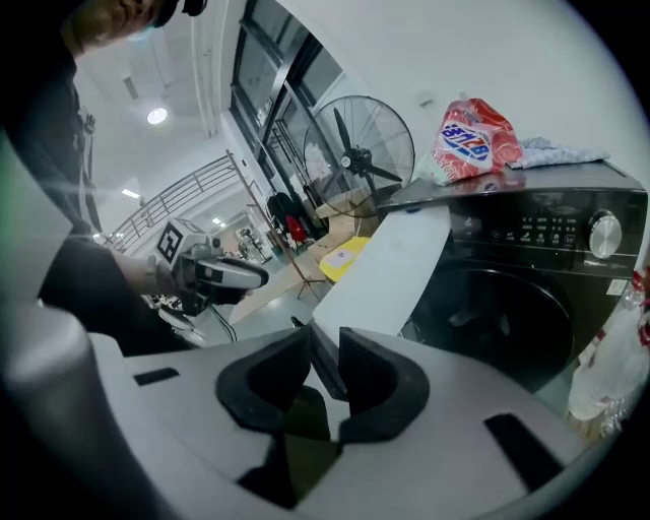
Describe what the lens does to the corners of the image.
Leaves them dark and rounded

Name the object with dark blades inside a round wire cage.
An electric fan

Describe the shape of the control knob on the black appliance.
The knob is round.

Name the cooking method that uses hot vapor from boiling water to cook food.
Steaming

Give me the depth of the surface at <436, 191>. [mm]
It's about 294 mm away.

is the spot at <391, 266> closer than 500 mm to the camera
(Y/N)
Y.

